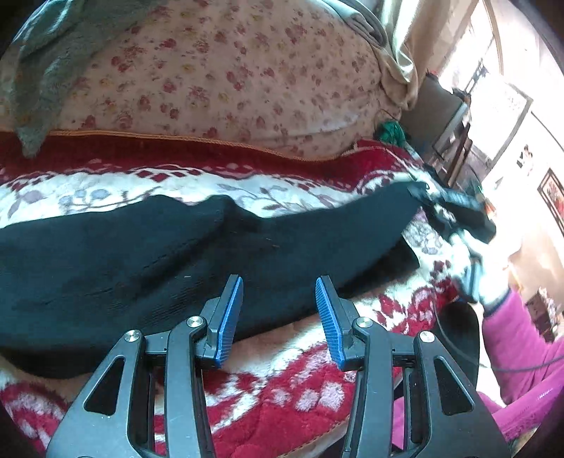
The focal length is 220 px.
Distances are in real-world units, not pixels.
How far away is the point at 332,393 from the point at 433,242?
1.451 feet

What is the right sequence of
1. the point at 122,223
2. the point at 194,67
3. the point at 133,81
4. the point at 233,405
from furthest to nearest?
the point at 194,67, the point at 133,81, the point at 122,223, the point at 233,405

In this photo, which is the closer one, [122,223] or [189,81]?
[122,223]

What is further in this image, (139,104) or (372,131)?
(372,131)

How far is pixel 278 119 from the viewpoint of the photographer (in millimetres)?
472

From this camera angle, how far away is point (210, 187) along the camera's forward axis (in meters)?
0.307

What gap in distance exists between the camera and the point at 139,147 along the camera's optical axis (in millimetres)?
315

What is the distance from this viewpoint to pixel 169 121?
339 mm

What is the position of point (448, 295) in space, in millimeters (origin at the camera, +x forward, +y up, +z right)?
(366, -146, 384)

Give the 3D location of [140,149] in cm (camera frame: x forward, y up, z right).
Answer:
(31.7, 14.8, -25.3)

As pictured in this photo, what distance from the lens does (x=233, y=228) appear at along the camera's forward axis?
193mm

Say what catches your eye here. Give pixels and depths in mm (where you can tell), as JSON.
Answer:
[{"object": "pink sleeve", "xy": [518, 356]}, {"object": "big floral cushion", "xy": [225, 84], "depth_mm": 373}, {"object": "grey fleece garment", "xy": [45, 60]}]

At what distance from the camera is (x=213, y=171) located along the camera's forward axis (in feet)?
1.163

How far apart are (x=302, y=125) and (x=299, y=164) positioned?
0.106 metres

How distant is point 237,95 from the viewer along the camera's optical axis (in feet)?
1.301

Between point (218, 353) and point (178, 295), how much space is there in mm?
87

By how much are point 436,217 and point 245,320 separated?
374 millimetres

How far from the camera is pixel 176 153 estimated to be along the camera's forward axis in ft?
1.161
